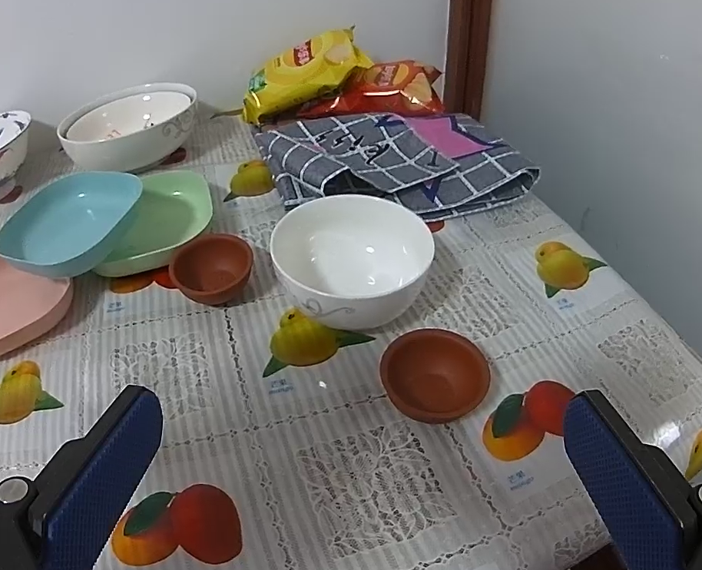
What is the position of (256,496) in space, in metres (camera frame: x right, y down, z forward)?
(-0.057, 0.129, 0.265)

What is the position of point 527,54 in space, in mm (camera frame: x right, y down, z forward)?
(263, -341, 613)

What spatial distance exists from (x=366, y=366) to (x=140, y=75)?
22.00 inches

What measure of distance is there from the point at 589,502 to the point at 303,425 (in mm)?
194

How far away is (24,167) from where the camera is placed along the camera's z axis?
0.574 m

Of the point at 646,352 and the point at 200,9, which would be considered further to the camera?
the point at 200,9

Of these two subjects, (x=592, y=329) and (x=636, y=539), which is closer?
(x=636, y=539)

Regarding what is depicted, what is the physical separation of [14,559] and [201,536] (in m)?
0.223

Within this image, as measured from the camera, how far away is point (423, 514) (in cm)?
25.8

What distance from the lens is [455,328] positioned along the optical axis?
362 mm

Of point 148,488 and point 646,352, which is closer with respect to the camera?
point 148,488

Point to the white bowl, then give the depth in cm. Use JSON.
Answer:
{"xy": [351, 260], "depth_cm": 40.0}

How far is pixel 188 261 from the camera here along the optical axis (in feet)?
1.270

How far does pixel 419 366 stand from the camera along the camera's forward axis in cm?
32.3

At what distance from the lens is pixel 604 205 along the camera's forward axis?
1.839ft

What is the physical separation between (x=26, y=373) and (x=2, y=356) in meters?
0.039

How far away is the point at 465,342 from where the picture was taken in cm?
31.8

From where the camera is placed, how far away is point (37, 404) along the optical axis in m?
0.299
